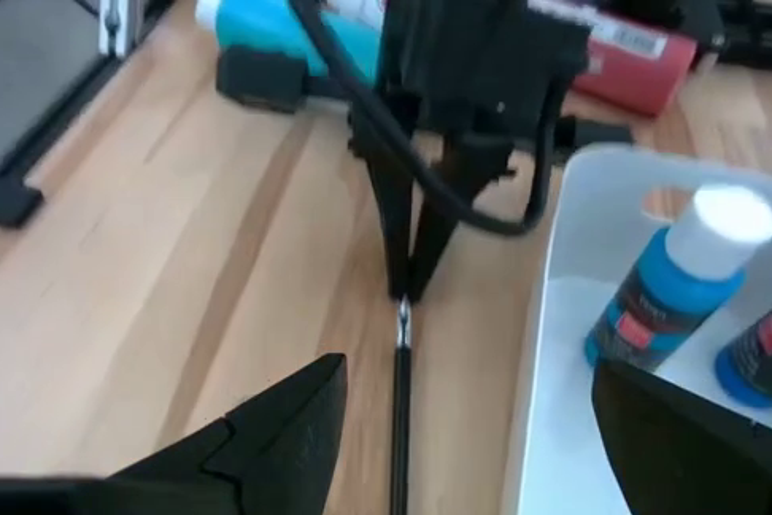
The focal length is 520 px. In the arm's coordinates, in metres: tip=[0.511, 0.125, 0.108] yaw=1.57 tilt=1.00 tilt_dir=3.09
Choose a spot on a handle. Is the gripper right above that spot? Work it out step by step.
Handle: pixel (399, 445)
Where the gripper would land: (429, 512)
Offset right in the image ≈ -0.012 m
Offset up in the image ≈ 0.025 m
Image right, in the arm's axes = (cos(yaw), sin(yaw)) = (cos(1.57), sin(1.57)) = (0.001, 1.000)
Image up, in the arm's axes = (-sin(yaw), cos(yaw)) = (-1.000, 0.001)
Move = offset right × image right + offset up × image up = -0.012 × (0.001, 1.000) + 0.025 × (-1.000, 0.001) = (-0.025, -0.012) m
Target = tip + move = (0.511, 0.125) + (-0.025, -0.012) = (0.486, 0.113) m
Distance to move = √((-0.025)² + (-0.012)²) = 0.028 m
Lined up (within 0.02 m)? 0.028 ≥ 0.02, so no
